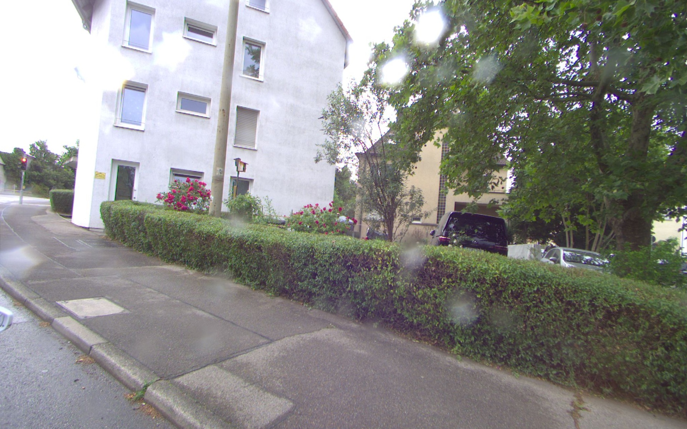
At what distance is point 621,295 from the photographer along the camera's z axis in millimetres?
3067

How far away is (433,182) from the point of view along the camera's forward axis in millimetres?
26360

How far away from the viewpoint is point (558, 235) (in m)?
20.9

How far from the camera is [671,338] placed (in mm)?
3035

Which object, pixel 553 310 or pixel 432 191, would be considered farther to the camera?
pixel 432 191

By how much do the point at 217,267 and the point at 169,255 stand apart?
6.17 feet

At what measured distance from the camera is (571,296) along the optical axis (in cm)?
329

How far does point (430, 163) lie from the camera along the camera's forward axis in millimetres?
26414

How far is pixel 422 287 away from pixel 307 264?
178 cm

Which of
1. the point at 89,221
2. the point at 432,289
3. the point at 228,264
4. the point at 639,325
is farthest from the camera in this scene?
the point at 89,221

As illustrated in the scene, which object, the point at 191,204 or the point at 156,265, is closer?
the point at 156,265

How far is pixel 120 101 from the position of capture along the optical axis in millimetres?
12577

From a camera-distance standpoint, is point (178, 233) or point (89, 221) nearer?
point (178, 233)

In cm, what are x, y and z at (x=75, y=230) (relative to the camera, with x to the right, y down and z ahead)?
(-917, 19, 1202)

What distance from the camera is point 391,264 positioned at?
4362 mm

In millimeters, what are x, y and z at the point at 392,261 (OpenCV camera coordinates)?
(590, 456, 4412)

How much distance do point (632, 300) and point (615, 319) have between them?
0.82 feet

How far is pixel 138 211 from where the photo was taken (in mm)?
8784

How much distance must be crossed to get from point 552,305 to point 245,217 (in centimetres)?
683

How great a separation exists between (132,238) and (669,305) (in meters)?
10.1

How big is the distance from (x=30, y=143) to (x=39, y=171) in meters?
4.66

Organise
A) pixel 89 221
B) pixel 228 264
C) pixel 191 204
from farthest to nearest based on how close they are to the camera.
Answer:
pixel 89 221, pixel 191 204, pixel 228 264

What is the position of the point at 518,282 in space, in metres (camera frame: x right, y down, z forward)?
(1.72, 0.56, 3.50)
